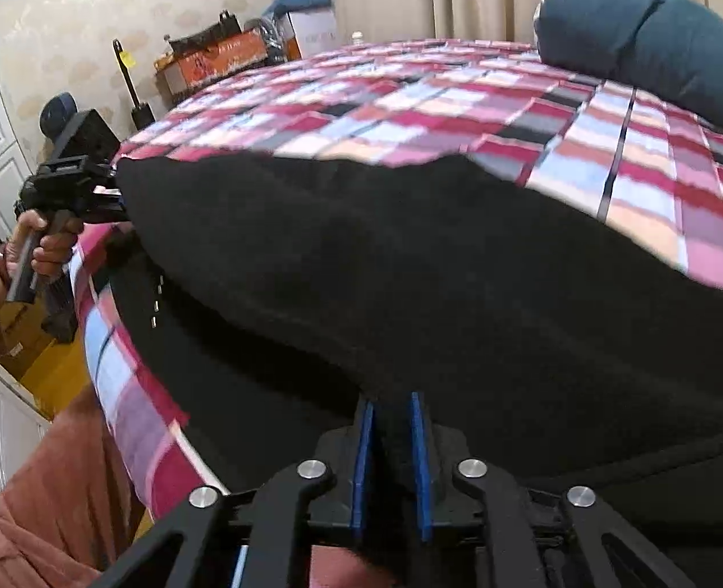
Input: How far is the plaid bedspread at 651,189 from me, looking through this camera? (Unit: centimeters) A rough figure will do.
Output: 22 cm
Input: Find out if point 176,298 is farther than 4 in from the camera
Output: yes
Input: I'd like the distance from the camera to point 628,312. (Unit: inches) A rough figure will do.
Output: 5 in
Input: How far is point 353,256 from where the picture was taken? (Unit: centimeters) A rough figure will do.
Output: 17 cm
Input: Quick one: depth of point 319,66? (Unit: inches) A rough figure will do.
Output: 35 in
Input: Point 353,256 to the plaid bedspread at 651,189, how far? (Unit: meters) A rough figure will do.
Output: 0.27 m
